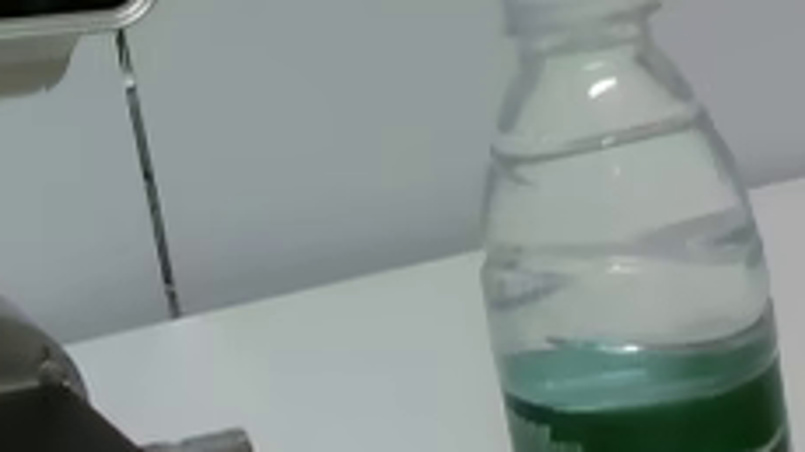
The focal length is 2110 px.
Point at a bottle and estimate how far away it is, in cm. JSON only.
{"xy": [642, 387], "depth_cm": 43.5}
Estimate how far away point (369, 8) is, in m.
0.870
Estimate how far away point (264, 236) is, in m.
0.886
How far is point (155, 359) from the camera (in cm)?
81.2
